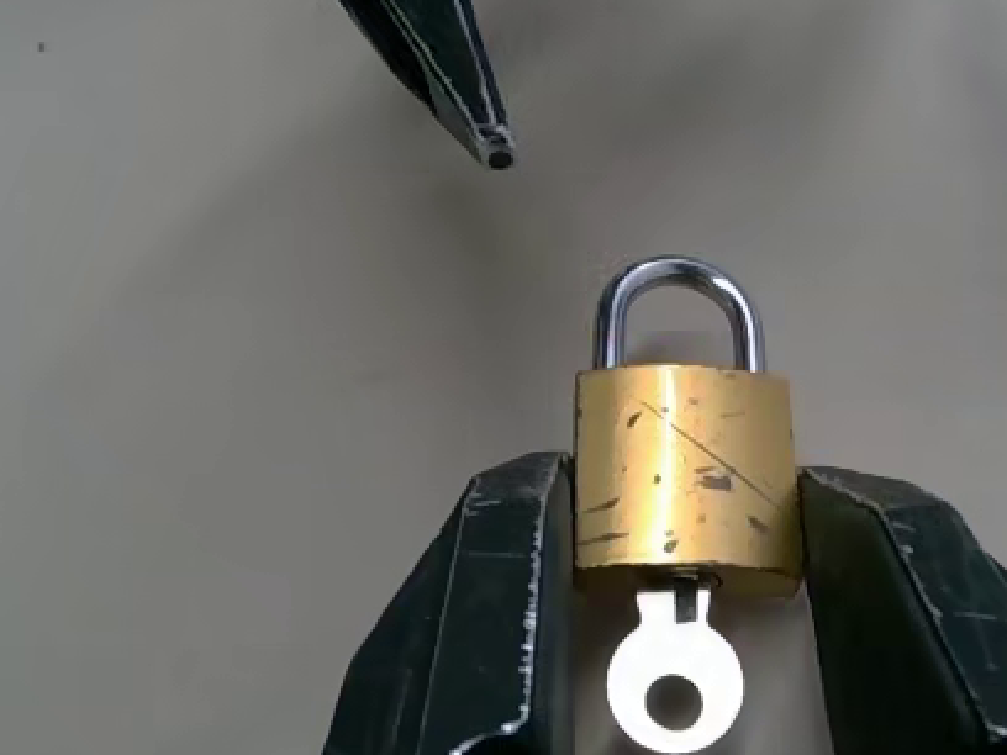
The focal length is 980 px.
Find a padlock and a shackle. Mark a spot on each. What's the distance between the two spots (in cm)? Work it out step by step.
Padlock: pixel (684, 472), depth ≈ 9.7 cm
Shackle: pixel (667, 270), depth ≈ 12.0 cm
Gap in the image plane ≈ 2.4 cm
Depth gap = 12.0 − 9.7 = 2.3 cm
Distance = √(gap in the image plane² + depth gap²) = √(2.4² + 2.3²) = 3.3 cm
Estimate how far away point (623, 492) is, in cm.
9.7
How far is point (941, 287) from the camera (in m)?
0.134
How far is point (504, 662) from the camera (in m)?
0.065
